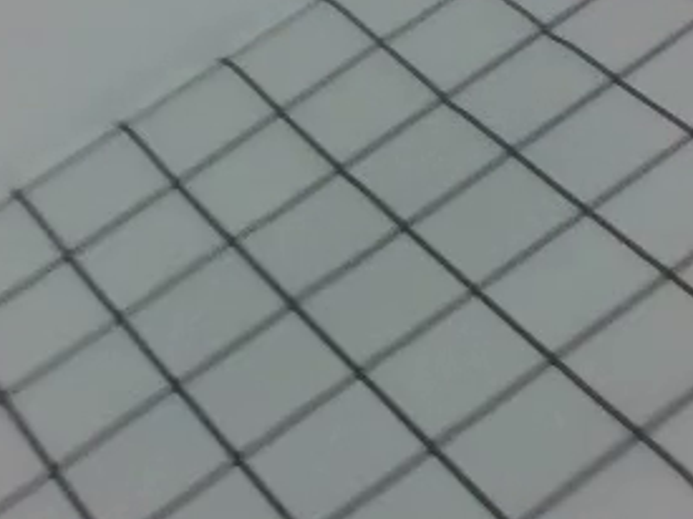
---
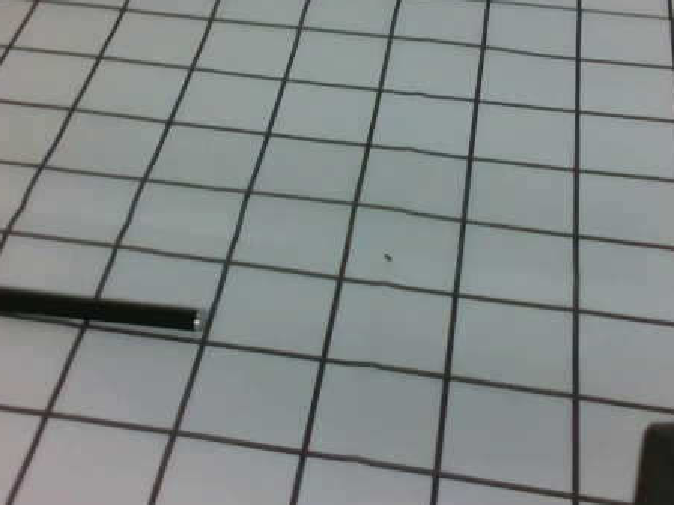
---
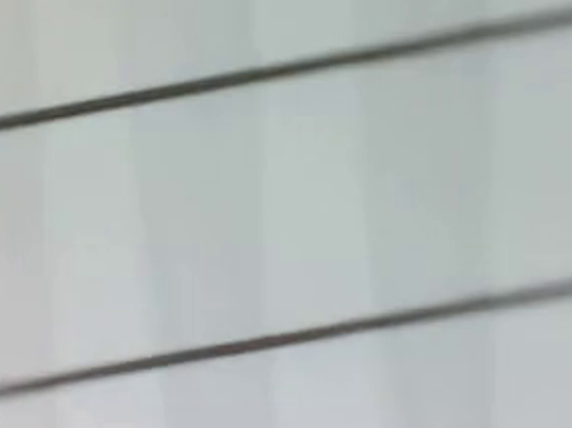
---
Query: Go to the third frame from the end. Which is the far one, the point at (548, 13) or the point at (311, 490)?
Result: the point at (548, 13)
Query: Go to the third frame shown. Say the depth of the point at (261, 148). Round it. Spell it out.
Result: twenty centimetres
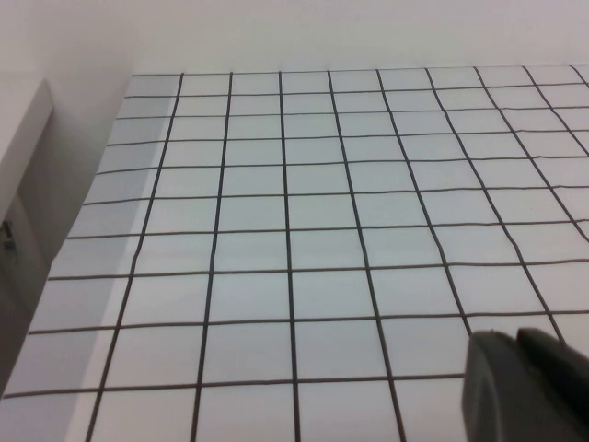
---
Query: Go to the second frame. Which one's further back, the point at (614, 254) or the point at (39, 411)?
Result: the point at (614, 254)
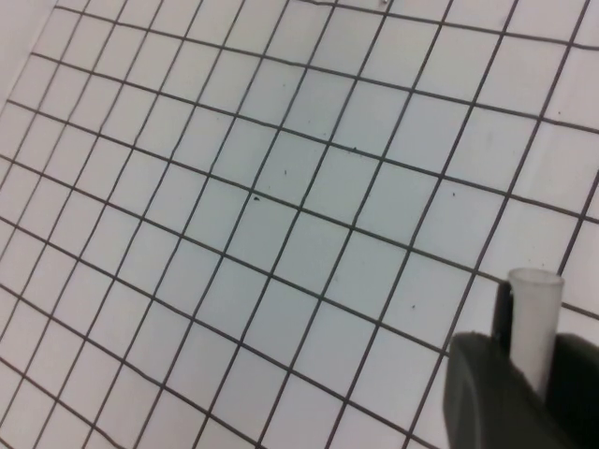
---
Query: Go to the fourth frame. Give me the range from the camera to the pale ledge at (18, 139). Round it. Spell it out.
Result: forty-five centimetres
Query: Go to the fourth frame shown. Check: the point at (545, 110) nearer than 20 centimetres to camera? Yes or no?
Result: no
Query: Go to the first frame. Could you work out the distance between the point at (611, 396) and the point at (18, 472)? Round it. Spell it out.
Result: nineteen centimetres
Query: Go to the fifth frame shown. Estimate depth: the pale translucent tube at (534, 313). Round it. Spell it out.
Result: eleven centimetres
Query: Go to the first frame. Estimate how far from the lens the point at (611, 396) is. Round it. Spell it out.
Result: forty-seven centimetres
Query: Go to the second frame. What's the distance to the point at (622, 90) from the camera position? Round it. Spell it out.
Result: fifty-one centimetres
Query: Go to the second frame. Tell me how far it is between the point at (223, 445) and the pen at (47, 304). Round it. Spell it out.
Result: ten centimetres
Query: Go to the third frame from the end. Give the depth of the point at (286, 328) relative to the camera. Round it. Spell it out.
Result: twenty-one centimetres
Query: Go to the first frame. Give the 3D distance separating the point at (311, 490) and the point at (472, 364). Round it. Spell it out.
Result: seven centimetres
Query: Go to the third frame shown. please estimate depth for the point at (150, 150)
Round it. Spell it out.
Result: twenty-one centimetres
